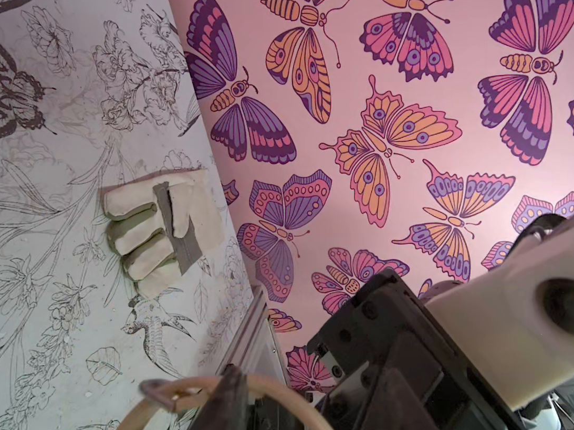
Q: If I wanted my jaws lined up with the pale glove seen at (162, 230), how far would I slide sideways (centimetres)? A rough figure will do.
A: left: 21
Q: depth of the pale glove seen at (162, 230)
Answer in centimetres. A rough figure will do. Number only.
A: 47
